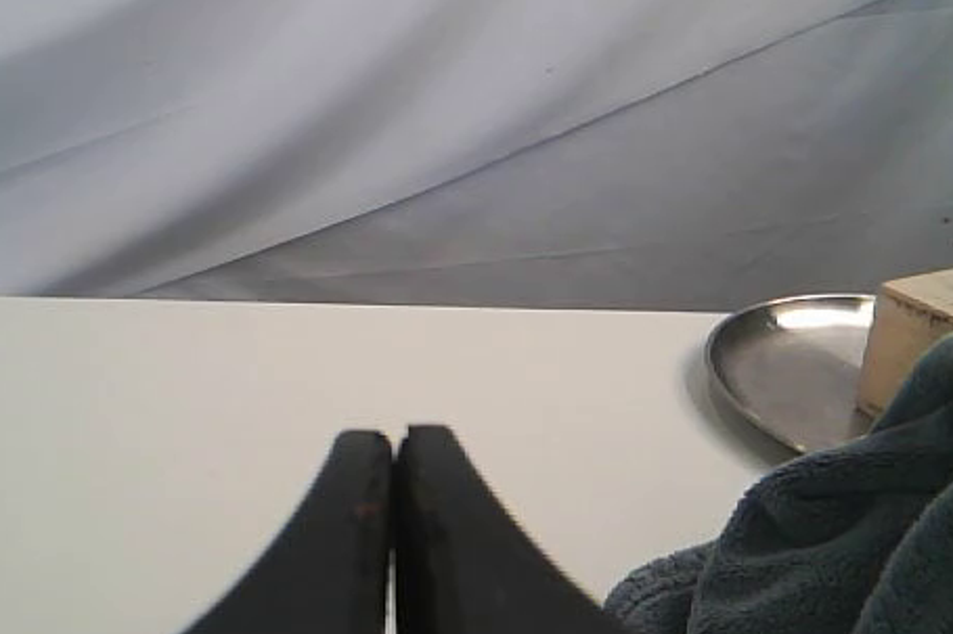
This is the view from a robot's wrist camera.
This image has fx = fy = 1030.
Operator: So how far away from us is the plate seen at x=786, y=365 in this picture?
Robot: It's about 44.9 centimeters away.
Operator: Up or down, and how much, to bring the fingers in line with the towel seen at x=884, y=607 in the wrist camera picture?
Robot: Jog 4.2 centimeters down.
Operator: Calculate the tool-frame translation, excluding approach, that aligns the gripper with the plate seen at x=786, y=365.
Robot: It's 17.1 centimeters to the right and 12.5 centimeters down.
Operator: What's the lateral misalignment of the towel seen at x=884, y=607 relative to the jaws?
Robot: Just about 8.1 centimeters to the right.
